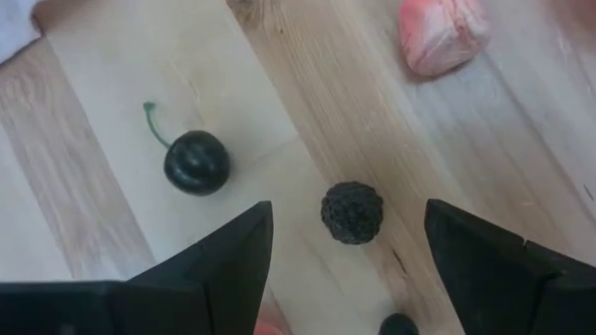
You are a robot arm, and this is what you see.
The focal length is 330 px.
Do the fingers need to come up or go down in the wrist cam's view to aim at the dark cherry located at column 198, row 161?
up
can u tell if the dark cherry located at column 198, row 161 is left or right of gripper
left
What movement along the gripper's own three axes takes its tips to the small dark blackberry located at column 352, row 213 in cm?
right: 0.2 cm, down: 0.5 cm, forward: 0.7 cm
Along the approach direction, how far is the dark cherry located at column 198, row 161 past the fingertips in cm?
1.9 cm
